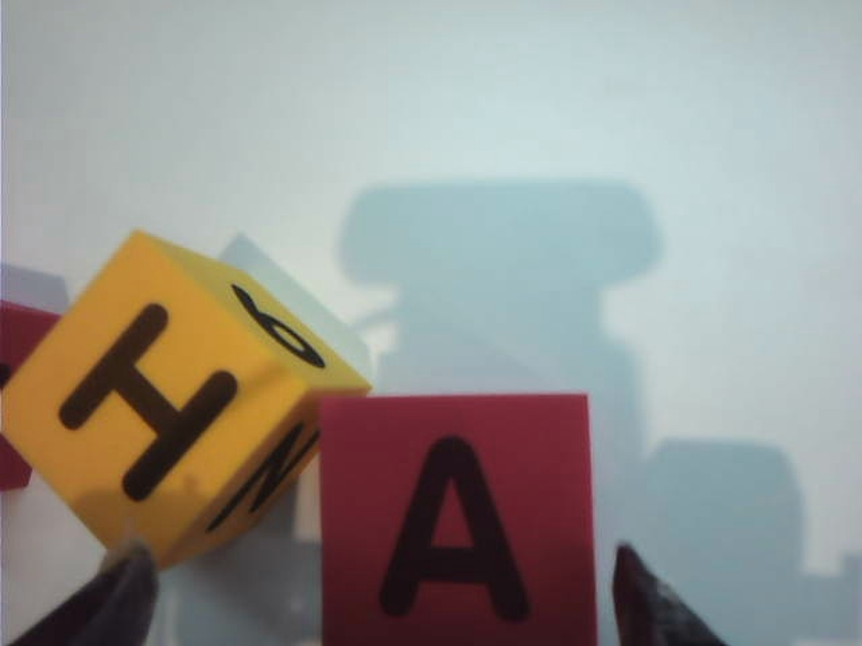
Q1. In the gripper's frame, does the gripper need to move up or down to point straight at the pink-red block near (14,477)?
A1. Down.

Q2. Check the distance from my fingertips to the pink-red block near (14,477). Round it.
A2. Approx. 14 centimetres.

